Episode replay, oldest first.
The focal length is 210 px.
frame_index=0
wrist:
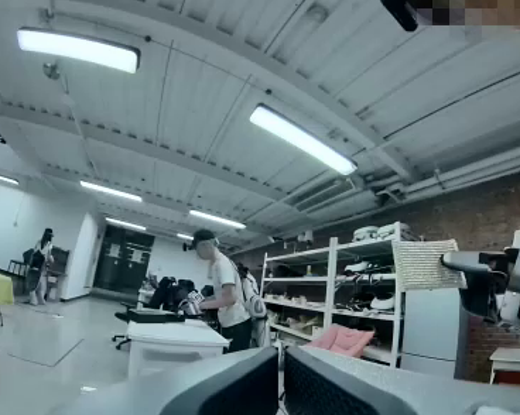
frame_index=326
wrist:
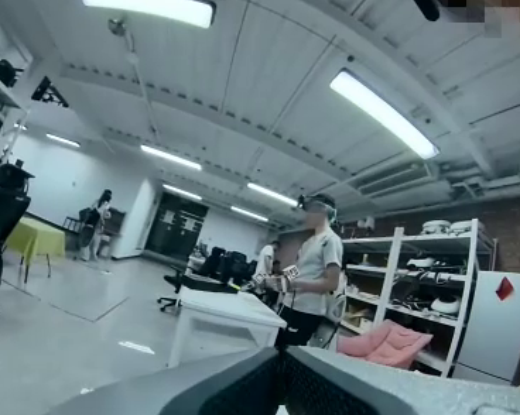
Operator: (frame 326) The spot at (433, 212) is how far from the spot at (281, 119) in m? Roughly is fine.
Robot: 2.8 meters
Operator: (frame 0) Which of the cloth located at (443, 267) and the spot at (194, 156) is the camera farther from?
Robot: The spot at (194, 156)
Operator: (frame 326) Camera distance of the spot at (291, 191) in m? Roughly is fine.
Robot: 5.4 meters
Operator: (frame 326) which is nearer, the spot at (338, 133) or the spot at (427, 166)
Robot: The spot at (427, 166)
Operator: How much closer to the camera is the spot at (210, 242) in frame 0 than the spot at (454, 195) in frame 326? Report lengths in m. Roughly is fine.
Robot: 0.5 meters
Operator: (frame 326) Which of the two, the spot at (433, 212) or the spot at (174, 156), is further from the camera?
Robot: The spot at (174, 156)
